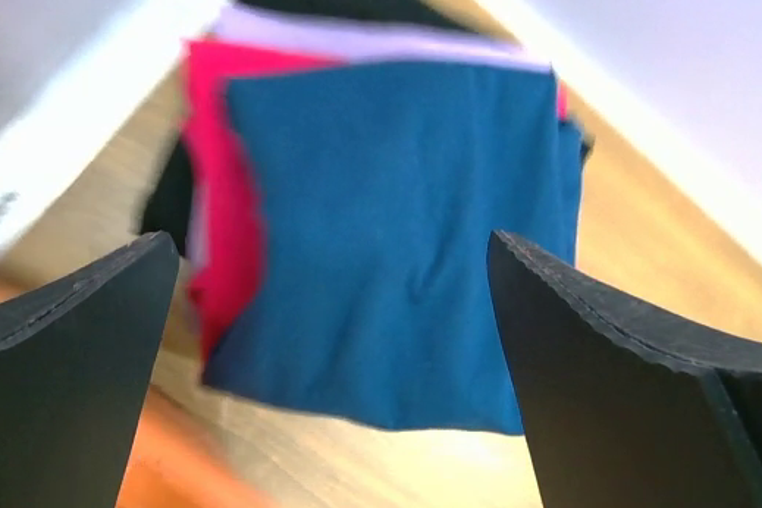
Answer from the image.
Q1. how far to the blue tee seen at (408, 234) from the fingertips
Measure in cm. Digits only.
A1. 18.1

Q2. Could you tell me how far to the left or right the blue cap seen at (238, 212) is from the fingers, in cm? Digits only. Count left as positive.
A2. No blue cap in view.

